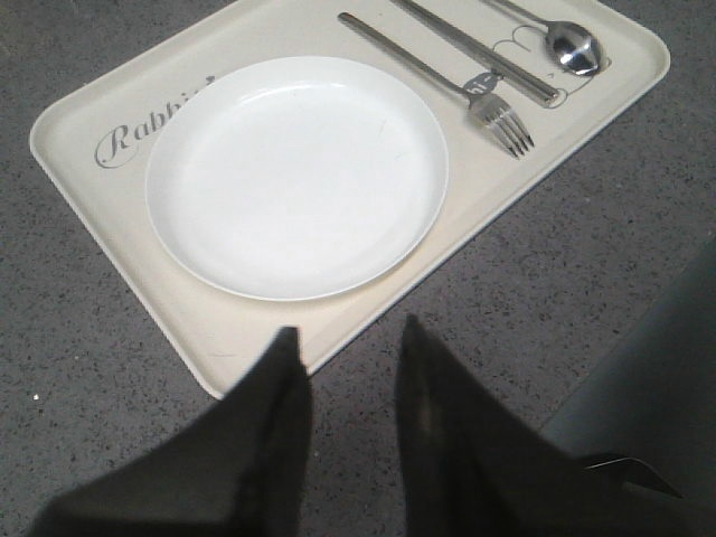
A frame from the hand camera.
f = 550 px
Can I get the width of the white plate at 297,178?

18.2 centimeters

How much distance separates the camera from the fork at 488,109?

35.3 centimeters

How far is the tray at 113,120 from the fork at 488,109?

25.7 centimeters

